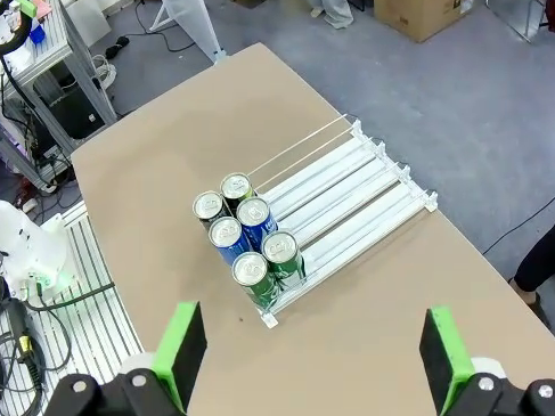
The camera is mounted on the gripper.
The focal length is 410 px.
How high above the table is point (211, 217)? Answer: around 12.5 cm
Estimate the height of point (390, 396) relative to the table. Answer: around 0.0 cm
